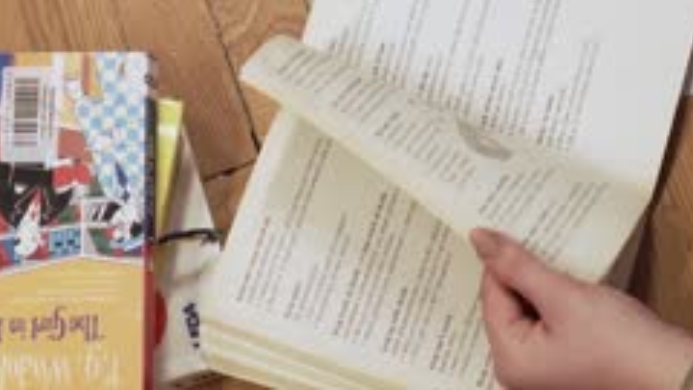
From where this photo was taken, how far away is the book page at (457, 160)?
1: 424 mm
2: 687 mm
3: 262 mm
4: 1113 mm
-> 4
What is the longest dimension of the book page at (457, 160)?
1: 116 mm
2: 38 mm
3: 205 mm
4: 66 mm
-> 3
